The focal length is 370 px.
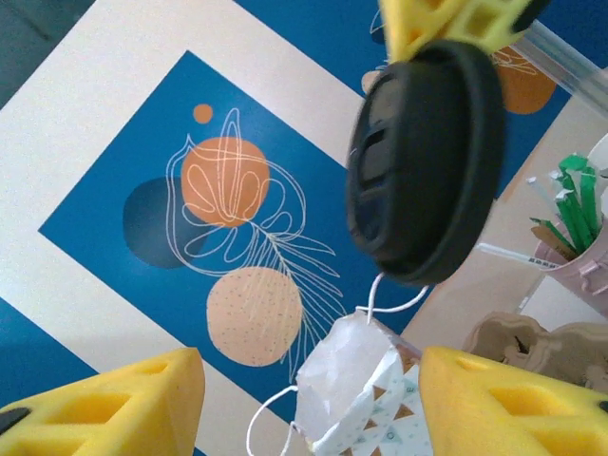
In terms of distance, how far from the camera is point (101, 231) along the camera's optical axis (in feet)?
2.150

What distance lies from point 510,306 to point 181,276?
0.588m

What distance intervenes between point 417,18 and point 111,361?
0.703 m

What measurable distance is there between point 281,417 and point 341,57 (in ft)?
2.131

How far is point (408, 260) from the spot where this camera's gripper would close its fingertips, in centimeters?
5.1

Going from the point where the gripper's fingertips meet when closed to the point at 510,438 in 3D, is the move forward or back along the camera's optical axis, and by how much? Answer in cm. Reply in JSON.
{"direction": "back", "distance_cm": 3.9}

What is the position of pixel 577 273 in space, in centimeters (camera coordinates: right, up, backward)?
(30.9, -5.2, -41.9)

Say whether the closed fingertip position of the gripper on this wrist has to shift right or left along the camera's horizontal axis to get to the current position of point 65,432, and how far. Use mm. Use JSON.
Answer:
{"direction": "left", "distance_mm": 39}

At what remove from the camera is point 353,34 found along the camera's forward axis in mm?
688

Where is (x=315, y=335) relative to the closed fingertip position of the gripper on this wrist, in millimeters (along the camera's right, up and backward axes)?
(18, -154, -557)

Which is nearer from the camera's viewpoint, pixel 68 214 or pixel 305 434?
pixel 305 434

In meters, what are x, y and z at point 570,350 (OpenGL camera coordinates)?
(0.277, -0.128, -0.385)

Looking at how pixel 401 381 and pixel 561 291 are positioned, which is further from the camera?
pixel 561 291

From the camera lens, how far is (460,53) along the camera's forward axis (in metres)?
0.111

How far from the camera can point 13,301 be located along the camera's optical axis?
0.645 metres

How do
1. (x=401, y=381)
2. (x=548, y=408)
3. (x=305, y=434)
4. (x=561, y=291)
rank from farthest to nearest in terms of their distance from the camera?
1. (x=561, y=291)
2. (x=305, y=434)
3. (x=401, y=381)
4. (x=548, y=408)

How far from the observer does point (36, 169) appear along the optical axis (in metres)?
0.661

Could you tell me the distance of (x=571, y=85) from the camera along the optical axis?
688mm

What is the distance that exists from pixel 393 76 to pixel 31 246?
0.739 meters

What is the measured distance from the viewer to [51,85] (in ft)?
2.202

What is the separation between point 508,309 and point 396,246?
2.161 feet

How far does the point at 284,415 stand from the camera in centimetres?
63.8

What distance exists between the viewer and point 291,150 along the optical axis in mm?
671

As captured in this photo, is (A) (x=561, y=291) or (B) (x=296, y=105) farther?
(B) (x=296, y=105)

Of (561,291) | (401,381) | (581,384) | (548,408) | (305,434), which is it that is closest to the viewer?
(548,408)

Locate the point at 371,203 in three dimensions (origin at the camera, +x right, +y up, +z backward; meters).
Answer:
(0.023, 0.008, -0.130)

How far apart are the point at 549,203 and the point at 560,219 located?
1.17 inches
